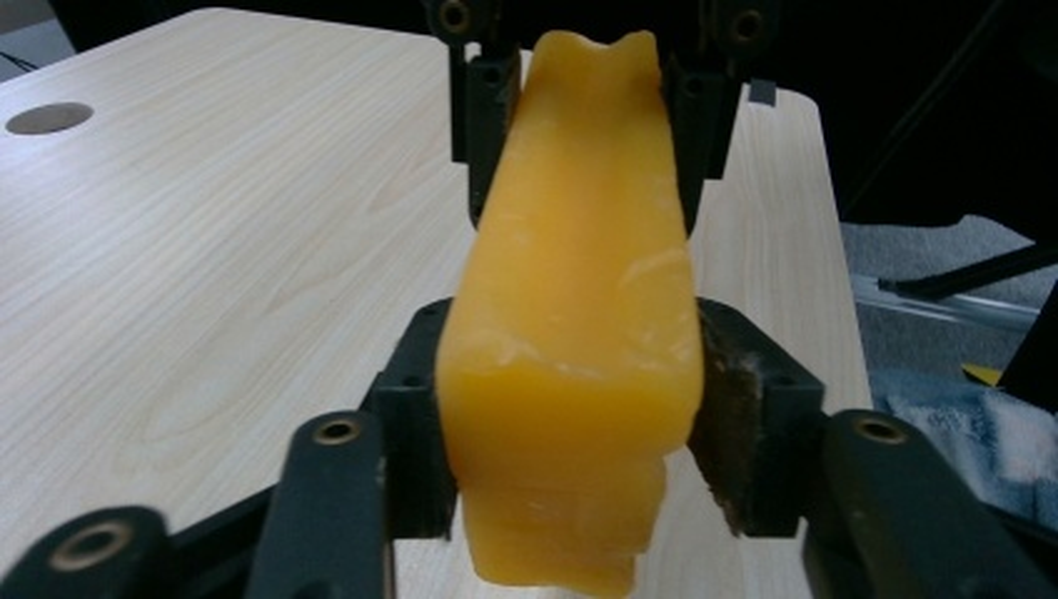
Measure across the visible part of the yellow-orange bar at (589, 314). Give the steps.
Real size ≈ 3.1 cm
Endpoints: (450, 314), (694, 314)
Size in the image = 694 − 450 = 244 px
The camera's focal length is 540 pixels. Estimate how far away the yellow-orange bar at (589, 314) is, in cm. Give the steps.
Distance from the camera = focal length × real size / size in the image = 540 × 3.1 / 244 = 6.9 cm
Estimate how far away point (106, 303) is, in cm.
24.3
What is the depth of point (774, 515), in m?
0.07
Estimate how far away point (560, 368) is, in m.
0.06
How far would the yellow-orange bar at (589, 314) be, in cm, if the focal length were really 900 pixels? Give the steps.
Distance from the camera = focal length × real size / size in the image = 900 × 3.1 / 244 = 11.4 cm
